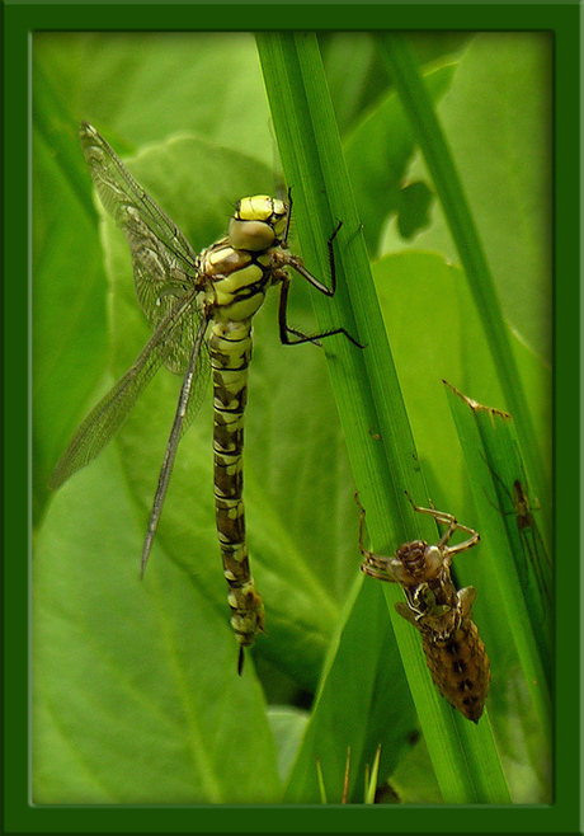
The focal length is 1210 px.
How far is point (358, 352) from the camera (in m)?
0.14
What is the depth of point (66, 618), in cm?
16.8
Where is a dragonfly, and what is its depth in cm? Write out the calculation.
Pixel: (197, 347)
Endpoints: (86, 122), (239, 671)
Span in the image = √((239 - 86)² + (671 - 122)²) = 570 px
Actual span ≈ 8.1 cm
Depth = focal length × actual span / span in the image = 1210 × 8.1 / 570 = 17.2 cm
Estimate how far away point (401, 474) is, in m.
0.15
